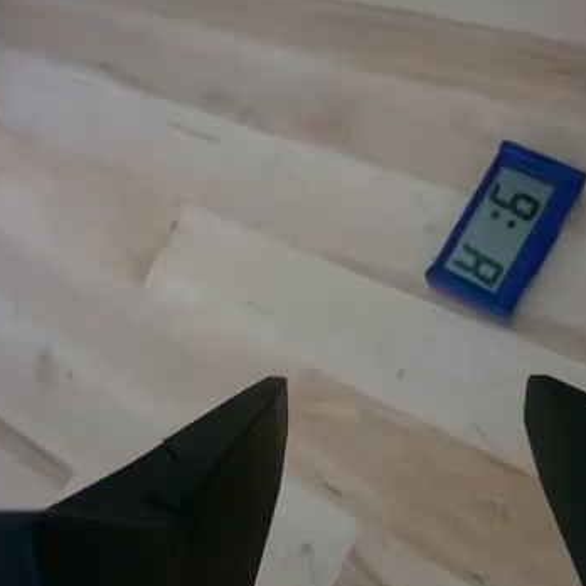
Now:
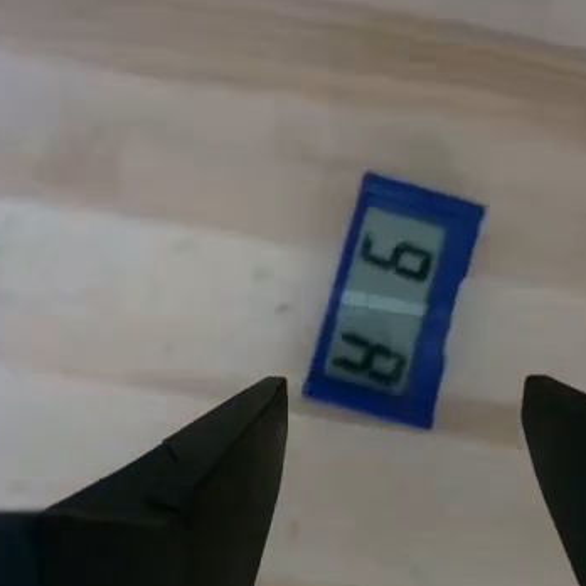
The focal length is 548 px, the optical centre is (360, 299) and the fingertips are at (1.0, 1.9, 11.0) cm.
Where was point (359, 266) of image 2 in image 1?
[486, 203]
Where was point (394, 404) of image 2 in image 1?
[488, 299]
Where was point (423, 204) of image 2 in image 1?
[540, 167]
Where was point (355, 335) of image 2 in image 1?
[471, 247]
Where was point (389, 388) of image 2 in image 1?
[487, 286]
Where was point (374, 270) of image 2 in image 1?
[496, 207]
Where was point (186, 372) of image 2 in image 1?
[356, 257]
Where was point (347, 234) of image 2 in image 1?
[482, 180]
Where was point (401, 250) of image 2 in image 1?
[518, 197]
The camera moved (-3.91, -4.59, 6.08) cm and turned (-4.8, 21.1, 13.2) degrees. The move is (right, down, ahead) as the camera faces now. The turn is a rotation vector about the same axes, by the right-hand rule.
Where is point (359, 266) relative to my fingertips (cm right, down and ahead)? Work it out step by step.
Same point in image 1: (486, 203)
Lens distortion: small
Without the rotation = (486, 203) rotated by (4.8, -21.1, -13.2) degrees = (253, 153)
Parallax in y = 153 - 266 = -113 px
Pixels from centre = 153 - 299 = -146 px
Depth = (focal length · move down - pixels from centre · move ahead) / parallax = (548 · (-4.59) - (-146) · 6.08) / (-113) = (-2515.32 - (-887.68)) / (-113) = -1627.64 / (-113) = 14.4 cm
Right of the camera = (x - centre x) · depth / focal length = (359 - 360) · 14.4 / 548 = 0.0 cm
Down from the camera = (y - centre y) · depth / focal length = (266 - 299) · 14.4 / 548 = -0.9 cm
Offset = (right, down, depth) - fingertips = (0.0, -0.9, 14.4) - (1.0, 1.9, 11.0) = (-1.0, -2.8, 3.4) cm
Would the fingertips close on that exact spot? no
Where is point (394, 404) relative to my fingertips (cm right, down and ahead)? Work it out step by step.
Same point in image 1: (488, 299)
Lens distortion: small
Without the rotation = (488, 299) rotated by (4.8, -21.1, -13.2) degrees = (277, 248)
Parallax in y = 248 - 404 = -156 px
Pixels from centre = 248 - 299 = -51 px
Depth = (focal length · move down - pixels from centre · move ahead) / parallax = (548 · (-4.59) - (-51) · 6.08) / (-156) = (-2515.32 - (-310.08)) / (-156) = -2205.24 / (-156) = 14.1 cm
Right of the camera = (x - centre x) · depth / focal length = (394 - 360) · 14.1 / 548 = 0.9 cm
Down from the camera = (y - centre y) · depth / focal length = (404 - 299) · 14.1 / 548 = 2.7 cm
Offset = (right, down, depth) - fingertips = (0.9, 2.7, 14.1) - (1.0, 1.9, 11.0) = (-0.1, 0.8, 3.1) cm
Would the fingertips close on that exact spot? no
